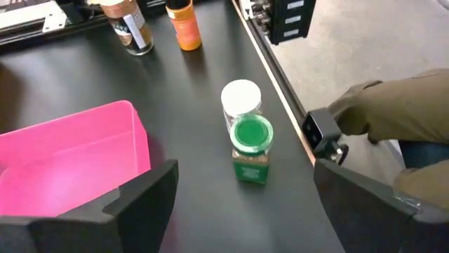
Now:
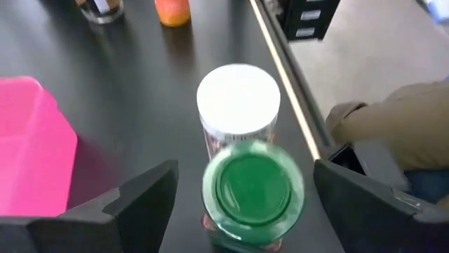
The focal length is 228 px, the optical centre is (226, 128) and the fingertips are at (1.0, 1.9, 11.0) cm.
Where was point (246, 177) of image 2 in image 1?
[249, 128]
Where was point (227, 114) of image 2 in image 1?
[237, 105]
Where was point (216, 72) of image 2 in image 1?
[229, 85]
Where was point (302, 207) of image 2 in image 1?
[272, 137]
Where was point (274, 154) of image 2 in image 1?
[260, 119]
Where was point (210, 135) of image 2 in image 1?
[229, 116]
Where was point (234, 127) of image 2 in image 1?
[240, 110]
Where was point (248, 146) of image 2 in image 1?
[247, 116]
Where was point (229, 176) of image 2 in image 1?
[242, 128]
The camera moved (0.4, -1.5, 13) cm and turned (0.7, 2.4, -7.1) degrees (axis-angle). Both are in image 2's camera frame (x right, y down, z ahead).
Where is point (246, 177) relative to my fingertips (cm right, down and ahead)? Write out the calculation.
Same point in image 1: (249, 128)
Lens distortion: small
Without the rotation = (249, 128) rotated by (-0.7, -2.4, 7.1) degrees = (239, 133)
Shift in y = 133 - 177 = -44 px
Pixels from centre = 133 - 128 = 5 px
Depth = (focal length · move down - pixels from centre · move ahead) / shift = (228 · (-1.5) - 5 · 13) / (-44) = (-342 - 65) / (-44) = -407 / (-44) = 9.2 cm
Right of the camera = (x - centre x) · depth / focal length = (246 - 226) · 9.2 / 228 = 0.8 cm
Down from the camera = (y - centre y) · depth / focal length = (177 - 128) · 9.2 / 228 = 2.0 cm
From the fingertips = (right, down, depth) - fingertips = (0.8, 2.0, 9.2) - (1.0, 1.9, 11.0) = (-0.2, 0.1, -1.8) cm
Between the fingers? yes
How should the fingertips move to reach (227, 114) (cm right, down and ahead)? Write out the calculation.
Same point in image 1: (237, 105)
Lens distortion: small
Without the rotation = (237, 105) rotated by (-0.7, -2.4, 7.1) degrees = (230, 109)
Shift in y = 109 - 114 = -5 px, too small to triangulate
Depth ≈ 11.5 cm
Right of the camera = (x - centre x) · depth / focal length = (227 - 226) · 11.5 / 228 = 0.1 cm
Down from the camera = (y - centre y) · depth / focal length = (114 - 128) · 11.5 / 228 = -0.7 cm
From the fingertips = (right, down, depth) - fingertips = (0.1, -0.7, 11.5) - (1.0, 1.9, 11.0) = (-0.9, -2.6, 0.5) cm
Between the fingers? no
